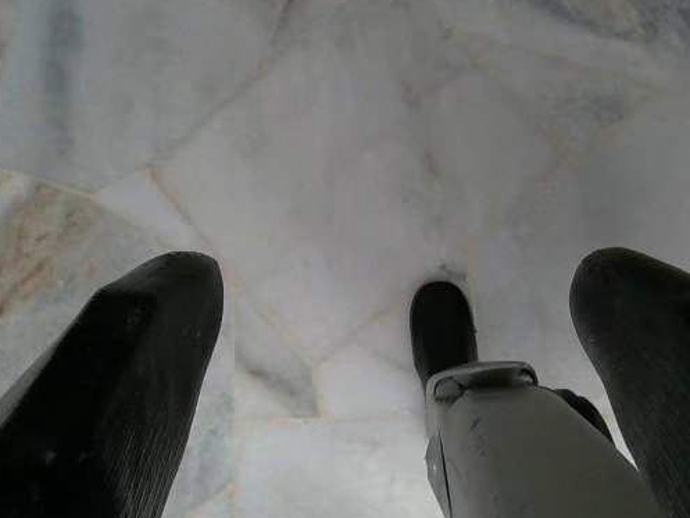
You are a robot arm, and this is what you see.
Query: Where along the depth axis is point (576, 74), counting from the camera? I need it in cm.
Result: 64.6
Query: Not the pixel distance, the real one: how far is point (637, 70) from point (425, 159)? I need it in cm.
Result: 26.8
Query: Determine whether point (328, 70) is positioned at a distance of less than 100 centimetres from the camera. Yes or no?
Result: Yes.
